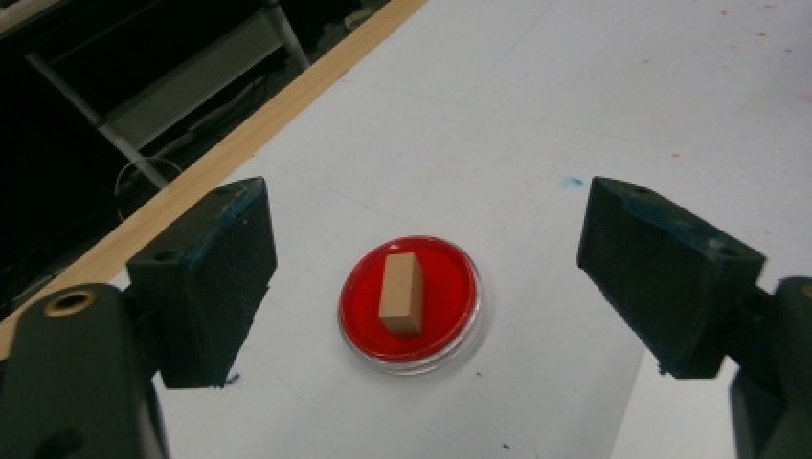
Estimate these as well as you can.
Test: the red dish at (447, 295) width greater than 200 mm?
no

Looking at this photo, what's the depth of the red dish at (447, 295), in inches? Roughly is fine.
About 9 in from the camera.

